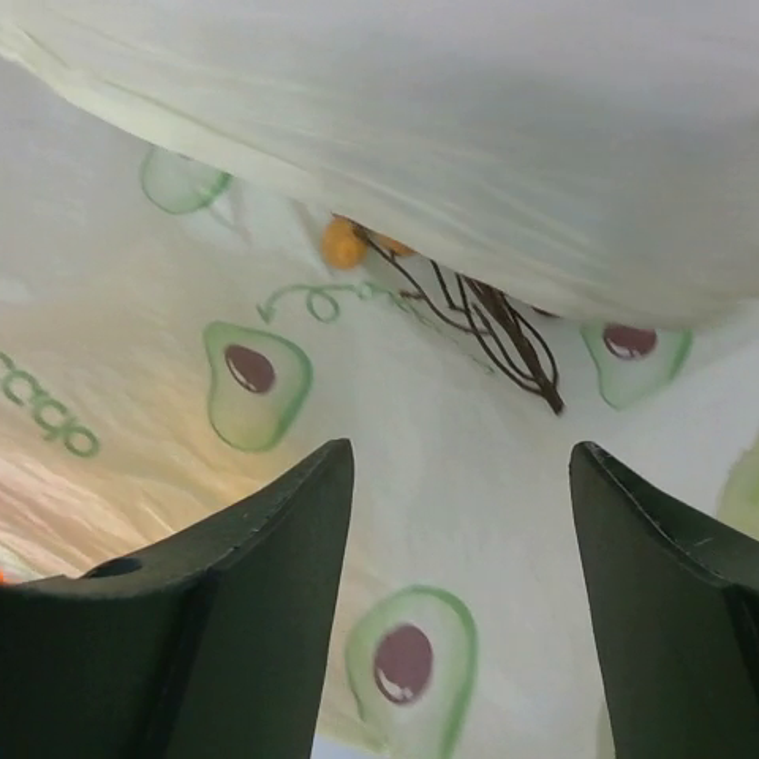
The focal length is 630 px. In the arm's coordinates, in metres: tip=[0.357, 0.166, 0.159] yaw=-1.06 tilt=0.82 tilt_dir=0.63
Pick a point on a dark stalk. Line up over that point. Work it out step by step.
Dark stalk: at (490, 324)
Where the gripper would land: (501, 387)
Gap right in the picture: about -0.004 m
Gap up in the picture: about 0.029 m
Picture right, in the arm's axes = (cos(yaw), sin(yaw)) = (cos(-1.06), sin(-1.06)) = (0.489, -0.872)
Picture up, in the arm's axes = (-sin(yaw), cos(yaw)) = (0.872, 0.489)
Move = gap right * picture right + gap up * picture up = -0.004 * (0.489, -0.872) + 0.029 * (0.872, 0.489) = (0.023, 0.018) m
Target = tip + move = (0.357, 0.166) + (0.023, 0.018) = (0.380, 0.184) m
Length of the move = sqrt(0.023^2 + 0.018^2) = 0.029 m
Lined up already (within 0.02 m)? 0.029 >= 0.02, so no
